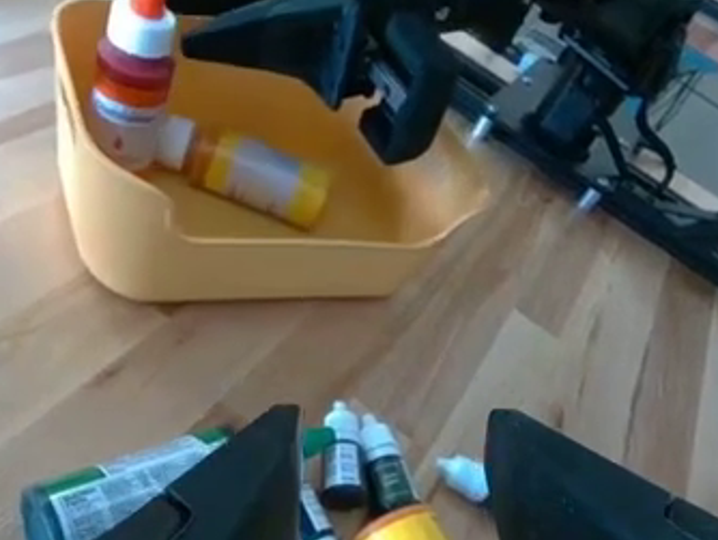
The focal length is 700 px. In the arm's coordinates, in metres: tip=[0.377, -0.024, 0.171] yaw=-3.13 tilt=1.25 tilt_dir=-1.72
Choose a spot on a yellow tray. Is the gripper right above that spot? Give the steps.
Yellow tray: at (173, 244)
Where the gripper would land: below the picture
Error right in the picture ≈ -0.039 m
Error up in the picture ≈ 0.177 m
Picture right, in the arm's axes = (cos(yaw), sin(yaw)) = (cos(-3.13), sin(-3.13)) = (-1.000, -0.012)
Picture up, in the arm's axes = (-sin(yaw), cos(yaw)) = (0.012, -1.000)
Move = error right × picture right + error up × picture up = -0.039 × (-1.000, -0.012) + 0.177 × (0.012, -1.000) = (0.041, -0.177) m
Target = tip + move = (0.377, -0.024) + (0.041, -0.177) = (0.418, -0.201) m
Length of the move = √(0.041² + (-0.177)²) = 0.182 m
Lined up (within 0.02 m)? 0.182 ≥ 0.02, so no
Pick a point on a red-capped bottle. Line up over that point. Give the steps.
Red-capped bottle: at (134, 78)
Where the gripper would land: below the picture
Error right in the picture ≈ -0.079 m
Error up in the picture ≈ 0.244 m
Picture right, in the arm's axes = (cos(yaw), sin(yaw)) = (cos(-3.13), sin(-3.13)) = (-1.000, -0.012)
Picture up, in the arm's axes = (-sin(yaw), cos(yaw)) = (0.012, -1.000)
Move = error right × picture right + error up × picture up = -0.079 × (-1.000, -0.012) + 0.244 × (0.012, -1.000) = (0.082, -0.243) m
Target = tip + move = (0.377, -0.024) + (0.082, -0.243) = (0.459, -0.267) m
Length of the move = √(0.082² + (-0.243)²) = 0.256 m
Lined up already (within 0.02 m)? 0.256 ≥ 0.02, so no
